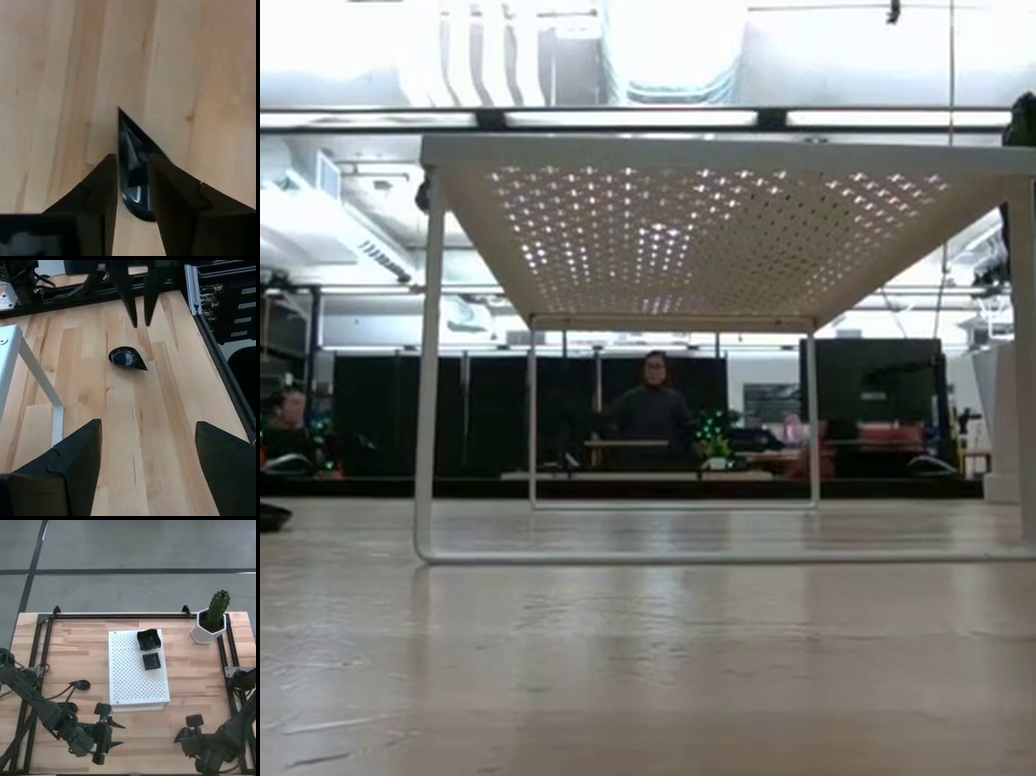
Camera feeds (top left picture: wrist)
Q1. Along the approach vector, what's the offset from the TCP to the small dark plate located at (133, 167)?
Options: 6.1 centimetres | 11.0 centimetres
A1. 6.1 centimetres

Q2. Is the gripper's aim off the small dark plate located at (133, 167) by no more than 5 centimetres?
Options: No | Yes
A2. Yes

